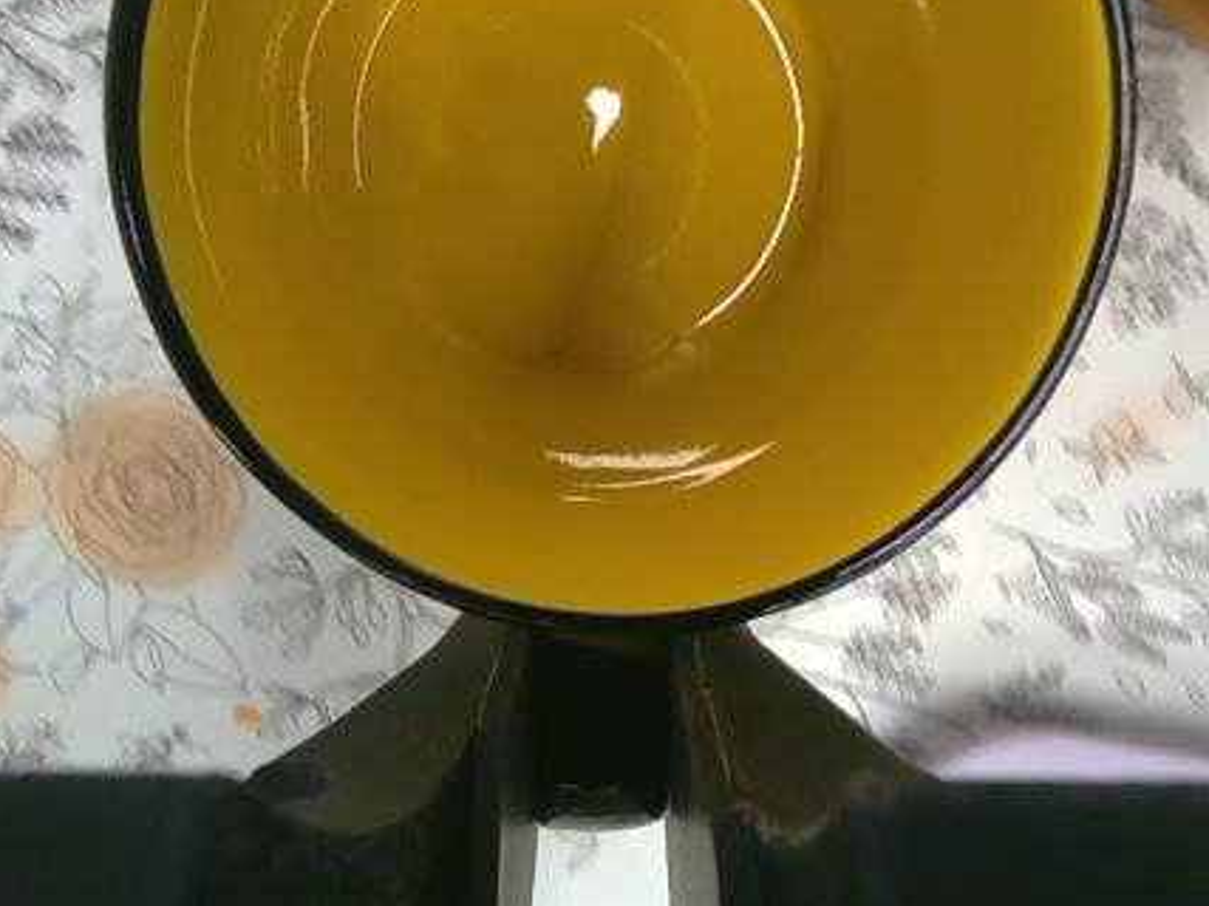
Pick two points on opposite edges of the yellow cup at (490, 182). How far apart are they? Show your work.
True size: about 8.6 cm
Endpoints: (114, 182), (1125, 182)
Apparent size = 1125 - 114 = 1011 px
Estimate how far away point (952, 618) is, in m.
0.217
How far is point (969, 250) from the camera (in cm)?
10.7
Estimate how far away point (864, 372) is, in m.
0.110
